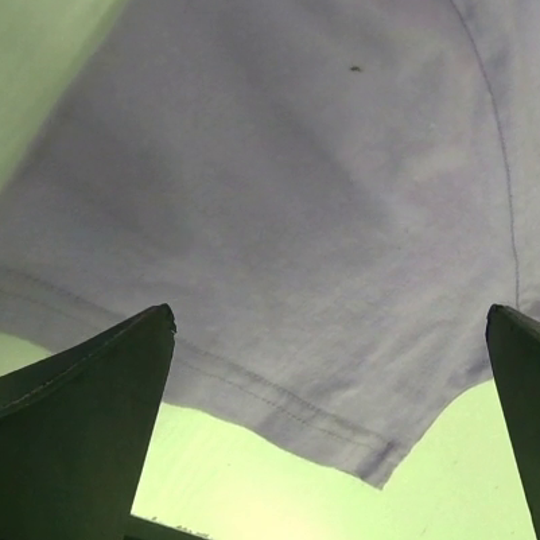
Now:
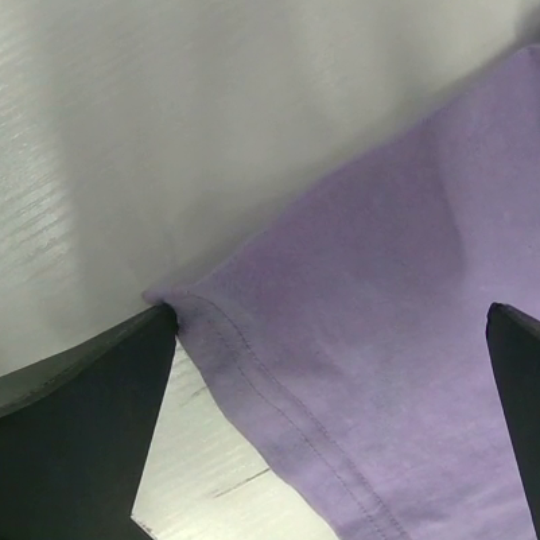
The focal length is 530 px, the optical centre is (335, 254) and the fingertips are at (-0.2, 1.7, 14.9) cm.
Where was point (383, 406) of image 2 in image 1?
[237, 302]
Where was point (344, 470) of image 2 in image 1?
[232, 374]
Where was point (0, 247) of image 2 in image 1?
out of view
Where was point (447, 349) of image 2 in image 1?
[274, 227]
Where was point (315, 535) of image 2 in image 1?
[236, 442]
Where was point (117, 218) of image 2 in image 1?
out of view
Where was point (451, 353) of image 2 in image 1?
[280, 229]
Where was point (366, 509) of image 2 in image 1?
[274, 402]
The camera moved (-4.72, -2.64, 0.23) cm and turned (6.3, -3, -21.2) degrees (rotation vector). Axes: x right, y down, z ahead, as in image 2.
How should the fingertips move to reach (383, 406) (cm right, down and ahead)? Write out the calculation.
Same point in image 1: (237, 302)
Lens distortion: small
With the camera's turn undone = (237, 302) rotated by (-6.3, 3, 21.2) degrees = (242, 325)
Shift in x = 242 − 383 = -141 px
Pixels from centre = 242 − 335 = -93 px
Depth = (focal length × move right − pixels from centre × move ahead) ÷ shift = (530 × (-4.72) − (-93) × 0.23) ÷ (-141) = (-2501.6 − (-21.39)) ÷ (-141) = -2480.21 ÷ (-141) = 17.6 cm
Right of the camera = (x − centre x) × depth ÷ focal length = (383 − 335) × 17.6 ÷ 530 = 1.6 cm
Down from the camera = (y − centre y) × depth ÷ focal length = (406 − 254) × 17.6 ÷ 530 = 5.0 cm
From the fingertips = (right, down, depth) − fingertips = (1.6, 5.0, 17.6) − (-0.2, 1.7, 14.9) = (1.8, 3.3, 2.7) cm
Would closing now pinch that exact spot? no
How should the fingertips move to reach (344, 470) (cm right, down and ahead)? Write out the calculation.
Same point in image 1: (232, 374)
Lens distortion: small
With the camera's turn undone = (232, 374) rotated by (-6.3, 3, 21.2) degrees = (210, 392)
Shift in x = 210 − 344 = -134 px
Pixels from centre = 210 − 335 = -125 px
Depth = (focal length × move right − pixels from centre × move ahead) ÷ shift = (530 × (-4.72) − (-125) × 0.23) ÷ (-134) = (-2501.6 − (-28.75)) ÷ (-134) = -2472.85 ÷ (-134) = 18.5 cm
Right of the camera = (x − centre x) × depth ÷ focal length = (344 − 335) × 18.5 ÷ 530 = 0.3 cm
Down from the camera = (y − centre y) × depth ÷ focal length = (470 − 254) × 18.5 ÷ 530 = 7.5 cm
From the fingertips = (right, down, depth) − fingertips = (0.3, 7.5, 18.5) − (-0.2, 1.7, 14.9) = (0.5, 5.8, 3.6) cm
Would closing now pinch that exact spot? no
